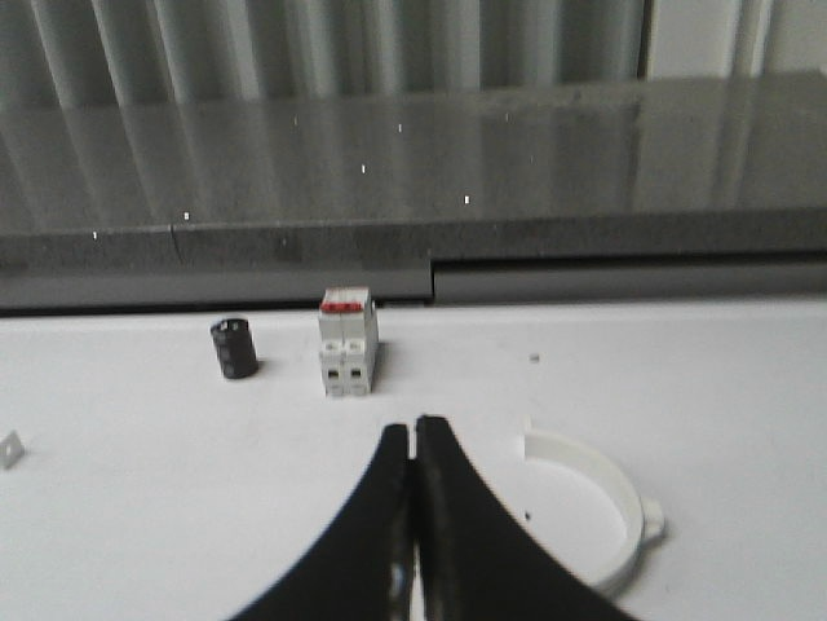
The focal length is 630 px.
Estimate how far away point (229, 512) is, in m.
0.399
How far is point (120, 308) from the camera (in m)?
0.644
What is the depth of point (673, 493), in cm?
38.9
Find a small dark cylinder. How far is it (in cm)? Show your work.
Pixel: (230, 333)
Edge pixels: (226, 318), (242, 377)
Span in the image = √((242 − 226)² + (377 − 318)²) = 61 px
Actual span ≈ 4.9 cm
Distance from the camera = focal length × actual span ÷ span in the image = 630 × 4.9 ÷ 61 = 50.6 cm
